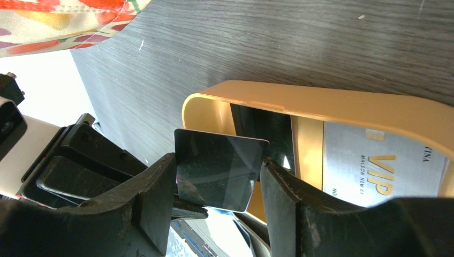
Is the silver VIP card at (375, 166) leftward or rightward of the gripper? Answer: right
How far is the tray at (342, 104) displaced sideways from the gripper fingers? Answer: right by 5.8 cm
